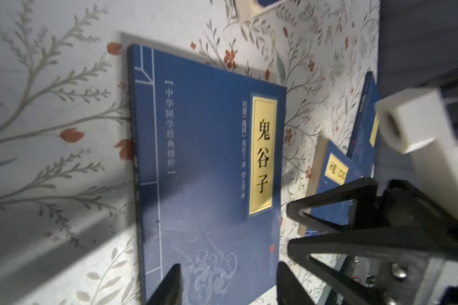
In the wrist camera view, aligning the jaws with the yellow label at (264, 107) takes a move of 3.4 centimeters to the right and 5.2 centimeters up.
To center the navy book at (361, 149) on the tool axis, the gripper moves 27.7 centimeters to the right and 6.8 centimeters down.
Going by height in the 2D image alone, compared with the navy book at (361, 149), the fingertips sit lower.
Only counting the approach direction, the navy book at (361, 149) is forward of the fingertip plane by 30.2 centimeters.
